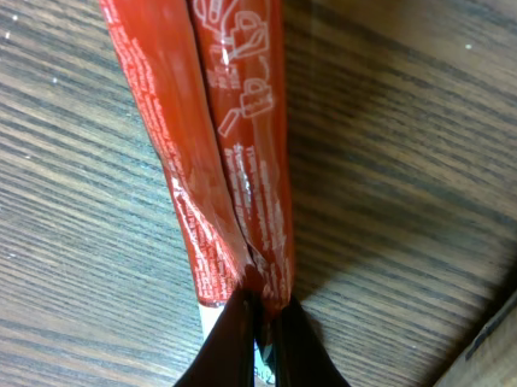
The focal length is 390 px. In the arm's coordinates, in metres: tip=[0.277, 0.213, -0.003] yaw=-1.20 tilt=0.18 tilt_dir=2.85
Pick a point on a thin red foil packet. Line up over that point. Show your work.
Thin red foil packet: pixel (191, 5)
Where the gripper would land: (268, 311)
Gap right in the picture ~ -0.013 m
Gap up in the picture ~ 0.069 m
Picture right, in the arm's axes = (cos(yaw), sin(yaw)) = (cos(-1.20), sin(-1.20)) = (0.362, -0.932)
Picture up, in the arm's axes = (-sin(yaw), cos(yaw)) = (0.932, 0.362)
Move = gap right * picture right + gap up * picture up = -0.013 * (0.362, -0.932) + 0.069 * (0.932, 0.362) = (0.060, 0.037) m
Target = tip + move = (0.277, 0.213) + (0.060, 0.037) = (0.337, 0.250) m
Distance to move = sqrt(0.060**2 + 0.037**2) = 0.070 m
Lined up before moving (within 0.02 m)? 0.070 >= 0.02, so no
